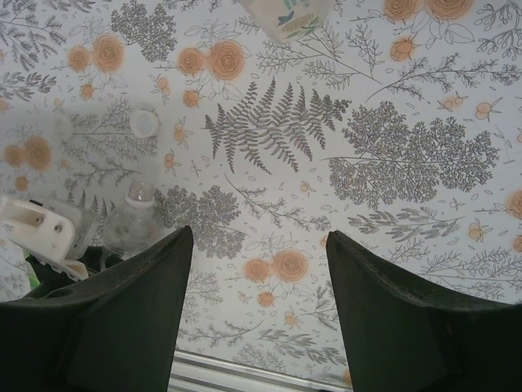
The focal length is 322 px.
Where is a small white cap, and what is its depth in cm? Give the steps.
Pixel: (145, 121)
Endpoints: (145, 109), (145, 137)
Apparent size = 137 - 109 = 28 px
Real size: about 3.2 cm
Depth = focal length * real size / apparent size = 322 * 3.2 / 28 = 36.8 cm
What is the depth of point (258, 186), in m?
0.361
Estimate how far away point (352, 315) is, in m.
0.106
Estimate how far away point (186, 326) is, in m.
0.427
